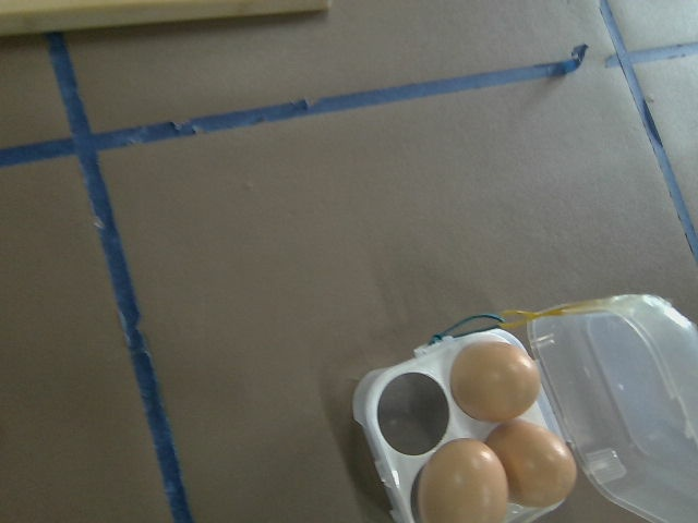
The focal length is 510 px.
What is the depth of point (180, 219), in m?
0.29
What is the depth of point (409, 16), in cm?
35.5
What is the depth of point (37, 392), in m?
0.25
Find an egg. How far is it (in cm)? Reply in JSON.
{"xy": [461, 487], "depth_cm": 23.6}
